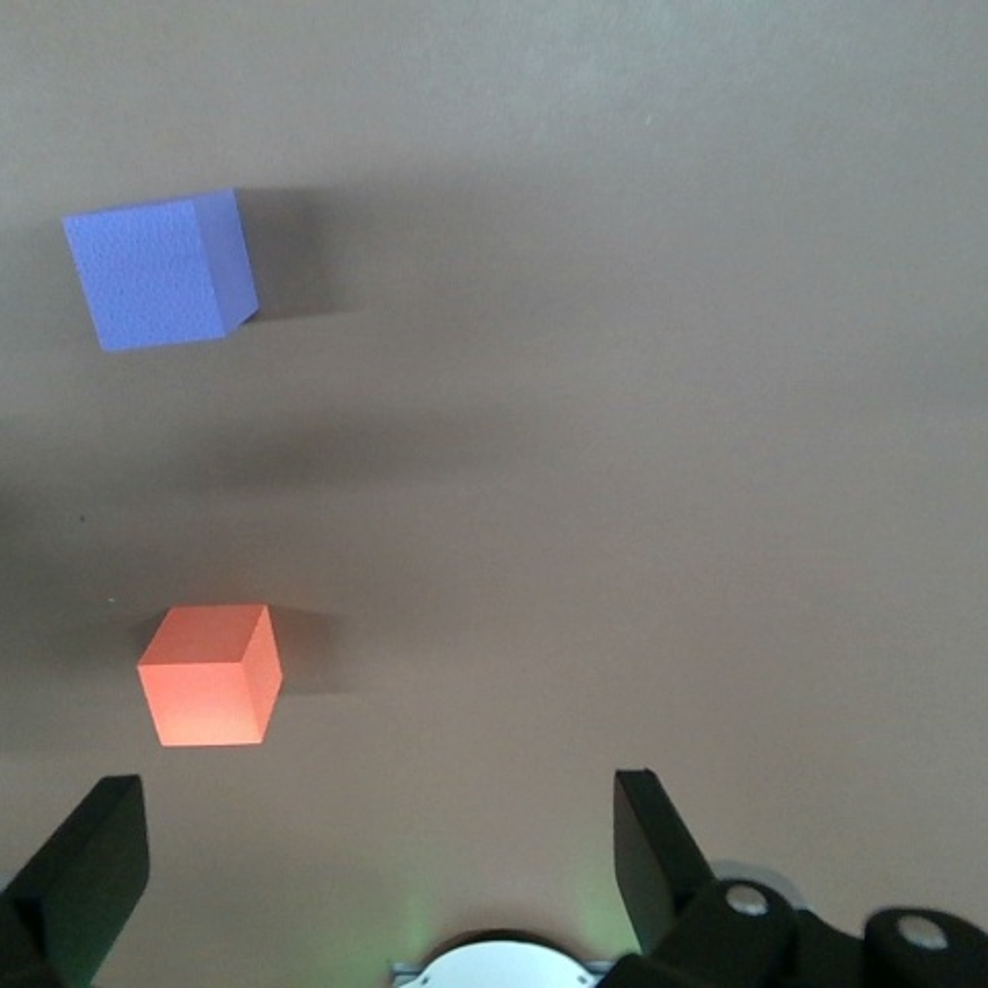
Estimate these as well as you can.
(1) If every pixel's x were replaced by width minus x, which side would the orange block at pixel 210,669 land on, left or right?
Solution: right
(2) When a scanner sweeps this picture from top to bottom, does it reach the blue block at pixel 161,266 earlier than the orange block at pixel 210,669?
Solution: yes
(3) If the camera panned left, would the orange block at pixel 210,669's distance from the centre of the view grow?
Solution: no
